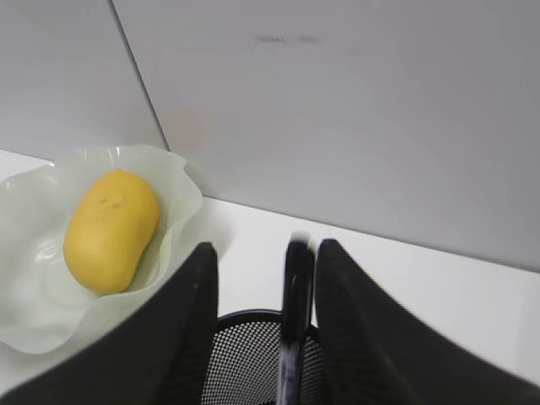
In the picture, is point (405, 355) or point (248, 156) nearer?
point (405, 355)

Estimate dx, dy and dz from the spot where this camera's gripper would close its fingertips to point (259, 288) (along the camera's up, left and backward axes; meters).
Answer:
(-0.051, 0.008, -0.191)

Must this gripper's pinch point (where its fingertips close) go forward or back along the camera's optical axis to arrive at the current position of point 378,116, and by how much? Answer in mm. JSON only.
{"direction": "forward", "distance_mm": 142}

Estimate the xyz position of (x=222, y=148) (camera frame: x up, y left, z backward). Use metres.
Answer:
(0.033, 0.042, -0.350)

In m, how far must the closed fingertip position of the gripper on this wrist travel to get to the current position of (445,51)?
0.168

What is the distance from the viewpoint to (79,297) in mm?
332

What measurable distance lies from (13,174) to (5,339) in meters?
0.305

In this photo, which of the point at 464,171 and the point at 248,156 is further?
the point at 248,156

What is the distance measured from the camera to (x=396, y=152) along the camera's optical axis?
27.3 cm

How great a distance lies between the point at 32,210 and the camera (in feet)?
1.282

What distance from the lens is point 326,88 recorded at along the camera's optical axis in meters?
0.268

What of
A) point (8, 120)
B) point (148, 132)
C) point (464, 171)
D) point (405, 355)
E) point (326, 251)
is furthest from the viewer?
point (8, 120)

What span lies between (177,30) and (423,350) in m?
0.280

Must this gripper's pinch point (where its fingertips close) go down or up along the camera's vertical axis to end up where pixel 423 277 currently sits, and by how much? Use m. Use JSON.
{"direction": "down", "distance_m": 0.037}

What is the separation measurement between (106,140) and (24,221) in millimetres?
107

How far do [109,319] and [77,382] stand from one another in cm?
25.4

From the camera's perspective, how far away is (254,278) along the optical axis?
12.58 inches

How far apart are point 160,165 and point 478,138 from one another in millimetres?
263

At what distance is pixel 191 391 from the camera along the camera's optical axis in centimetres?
8.9

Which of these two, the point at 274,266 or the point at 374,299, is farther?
the point at 274,266

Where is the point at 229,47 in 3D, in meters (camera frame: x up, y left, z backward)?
(0.095, 0.029, -0.283)

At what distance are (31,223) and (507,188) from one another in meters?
0.391

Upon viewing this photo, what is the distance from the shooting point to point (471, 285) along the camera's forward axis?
27.7 centimetres

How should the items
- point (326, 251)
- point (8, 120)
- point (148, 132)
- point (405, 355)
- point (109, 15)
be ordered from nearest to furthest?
point (405, 355) < point (326, 251) < point (109, 15) < point (148, 132) < point (8, 120)

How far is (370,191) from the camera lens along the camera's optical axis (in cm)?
30.4

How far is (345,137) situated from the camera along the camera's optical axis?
0.285 metres

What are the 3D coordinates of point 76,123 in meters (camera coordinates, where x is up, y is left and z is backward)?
(0.065, 0.201, -0.430)
